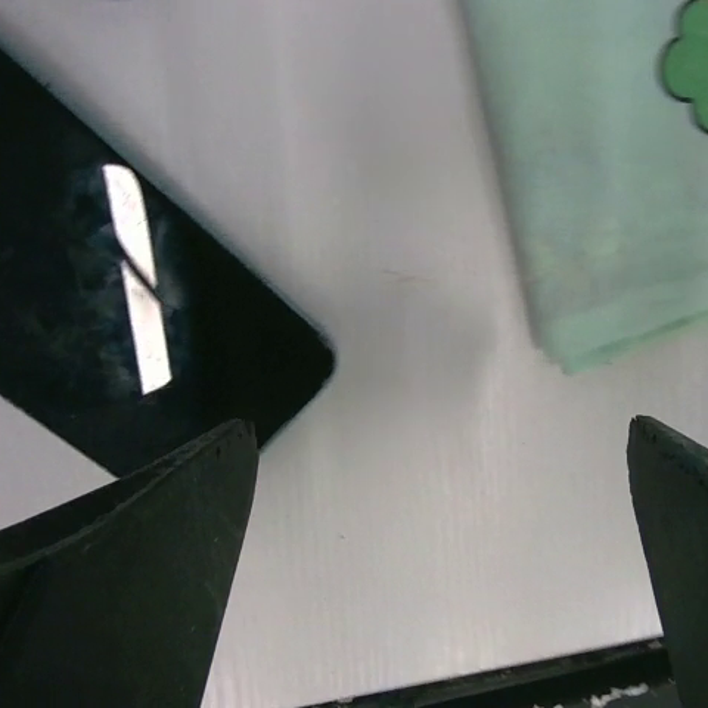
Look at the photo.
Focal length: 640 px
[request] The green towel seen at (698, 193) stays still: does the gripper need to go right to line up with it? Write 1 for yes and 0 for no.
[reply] 1
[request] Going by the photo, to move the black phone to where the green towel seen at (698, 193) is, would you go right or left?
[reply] right
